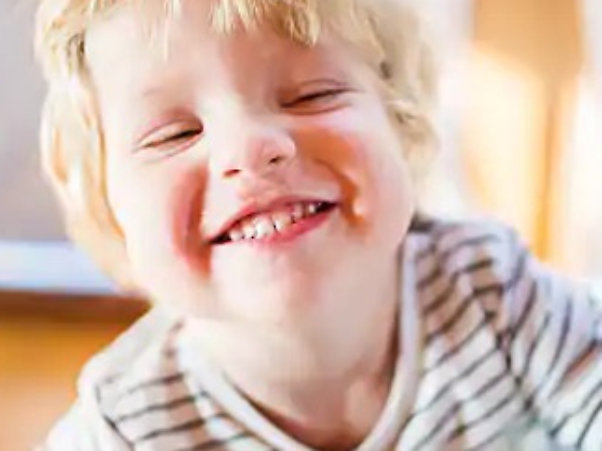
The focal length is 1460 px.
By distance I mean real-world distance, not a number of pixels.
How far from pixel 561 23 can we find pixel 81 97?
1.89 ft

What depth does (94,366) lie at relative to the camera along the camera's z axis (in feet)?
2.47

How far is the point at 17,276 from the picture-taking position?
148cm

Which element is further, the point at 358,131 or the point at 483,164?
the point at 483,164

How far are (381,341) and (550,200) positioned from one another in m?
0.59

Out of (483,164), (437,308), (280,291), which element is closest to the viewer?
(280,291)

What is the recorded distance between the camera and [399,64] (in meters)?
0.72

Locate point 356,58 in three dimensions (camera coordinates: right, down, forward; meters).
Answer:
(0.03, -0.08, 0.68)

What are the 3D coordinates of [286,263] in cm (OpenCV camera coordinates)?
(-1, 2, 63)

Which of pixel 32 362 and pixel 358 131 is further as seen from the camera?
pixel 32 362

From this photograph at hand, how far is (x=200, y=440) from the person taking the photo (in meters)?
0.72

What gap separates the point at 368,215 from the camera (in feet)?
2.12

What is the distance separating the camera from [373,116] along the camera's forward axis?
0.67m

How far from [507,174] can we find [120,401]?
64 cm

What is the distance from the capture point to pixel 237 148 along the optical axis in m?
0.63

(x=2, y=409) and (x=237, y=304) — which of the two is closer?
(x=237, y=304)

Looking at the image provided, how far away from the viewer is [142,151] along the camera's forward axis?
2.15ft

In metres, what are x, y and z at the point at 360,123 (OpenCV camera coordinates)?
(0.03, -0.05, 0.65)

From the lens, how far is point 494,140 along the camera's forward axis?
1261 mm

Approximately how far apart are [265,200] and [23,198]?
2.81 ft

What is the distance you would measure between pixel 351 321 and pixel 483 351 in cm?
7

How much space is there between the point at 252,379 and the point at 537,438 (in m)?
0.16

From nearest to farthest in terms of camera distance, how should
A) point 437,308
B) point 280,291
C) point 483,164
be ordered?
point 280,291
point 437,308
point 483,164
